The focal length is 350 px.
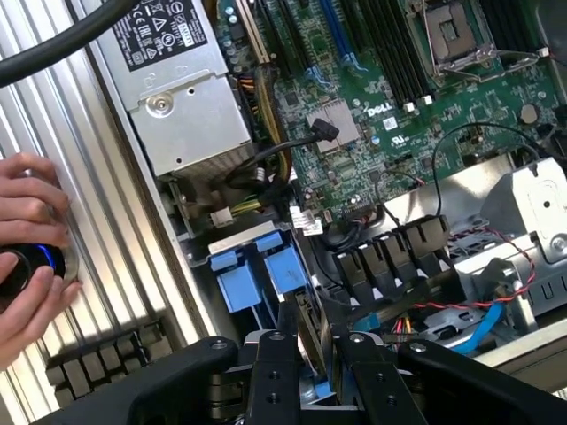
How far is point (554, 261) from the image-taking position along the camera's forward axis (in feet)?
0.976

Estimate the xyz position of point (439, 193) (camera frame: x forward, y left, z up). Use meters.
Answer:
(0.356, -0.161, 0.023)

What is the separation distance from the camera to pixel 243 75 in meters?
0.335

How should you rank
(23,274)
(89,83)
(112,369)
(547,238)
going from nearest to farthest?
1. (547,238)
2. (23,274)
3. (112,369)
4. (89,83)

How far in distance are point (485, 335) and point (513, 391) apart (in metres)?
0.177

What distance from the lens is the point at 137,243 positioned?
38.0 cm

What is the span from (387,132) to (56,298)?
0.374m

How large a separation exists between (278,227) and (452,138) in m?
0.251

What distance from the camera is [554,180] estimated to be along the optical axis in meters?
0.294

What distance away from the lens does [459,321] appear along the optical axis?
28.6cm

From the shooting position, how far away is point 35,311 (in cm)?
31.9

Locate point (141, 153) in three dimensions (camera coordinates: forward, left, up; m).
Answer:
(0.209, 0.085, 0.038)

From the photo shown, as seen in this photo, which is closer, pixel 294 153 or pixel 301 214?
pixel 301 214

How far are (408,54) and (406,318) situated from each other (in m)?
0.288

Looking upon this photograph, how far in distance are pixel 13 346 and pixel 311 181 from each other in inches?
12.59

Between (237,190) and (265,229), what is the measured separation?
151 millimetres

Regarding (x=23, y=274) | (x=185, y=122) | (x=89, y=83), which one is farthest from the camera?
(x=89, y=83)

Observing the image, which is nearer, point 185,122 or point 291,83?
point 185,122

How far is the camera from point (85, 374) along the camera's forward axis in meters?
0.346

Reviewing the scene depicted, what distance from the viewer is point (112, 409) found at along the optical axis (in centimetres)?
7.4

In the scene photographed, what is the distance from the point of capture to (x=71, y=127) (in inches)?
14.67

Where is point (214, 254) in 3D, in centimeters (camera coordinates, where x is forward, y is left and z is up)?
(22.5, 4.4, -2.5)

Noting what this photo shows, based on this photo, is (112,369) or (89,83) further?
(89,83)
